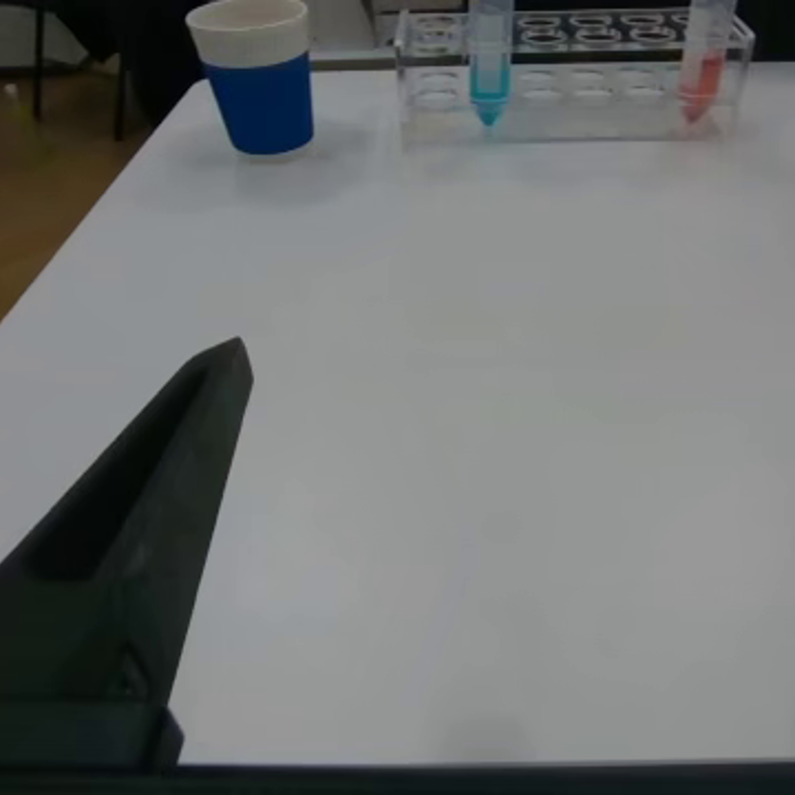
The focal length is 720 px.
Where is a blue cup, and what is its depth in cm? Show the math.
Location: (246, 32)
Endpoints: (211, 80), (308, 75)
Size in the image = √((308 − 211)² + (80 − 75)²) = 97 px
Physical size ≈ 6.1 cm
Distance from the camera = focal length × physical size / size in the image = 720 × 6.1 / 97 = 45.3 cm
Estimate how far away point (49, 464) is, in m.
0.297
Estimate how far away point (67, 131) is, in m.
2.334
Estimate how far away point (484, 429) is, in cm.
30.7
